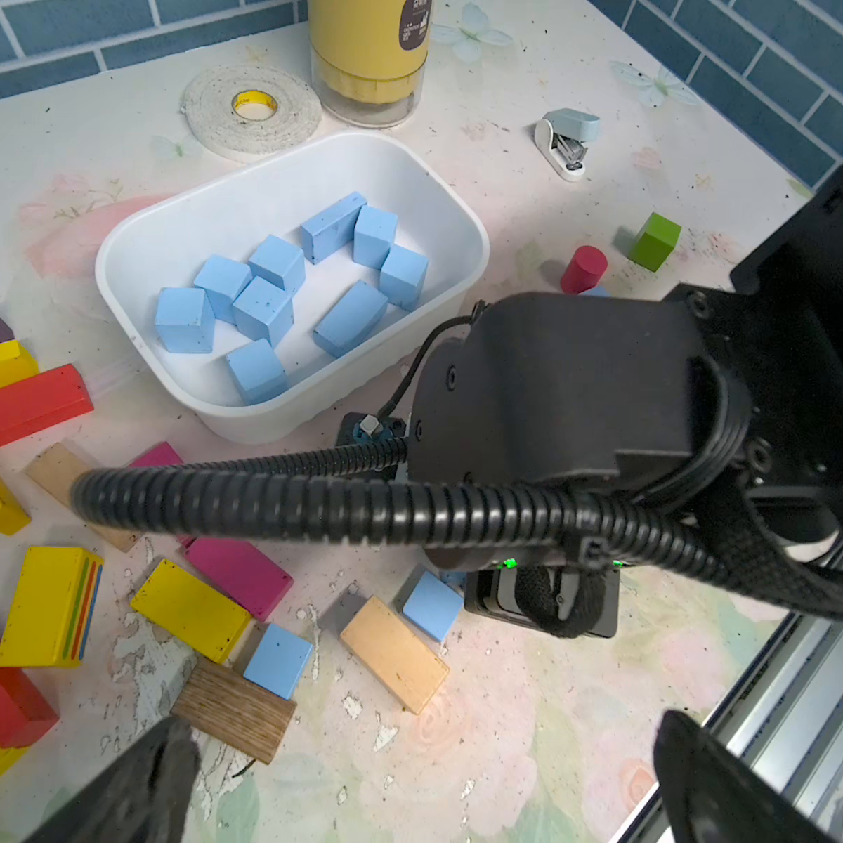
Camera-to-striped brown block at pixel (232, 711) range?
about 25.2 cm
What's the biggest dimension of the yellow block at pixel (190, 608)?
about 6.3 cm
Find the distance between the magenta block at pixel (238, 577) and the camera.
about 27.9 cm
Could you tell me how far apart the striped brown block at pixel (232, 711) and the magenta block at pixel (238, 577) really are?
about 6.6 cm
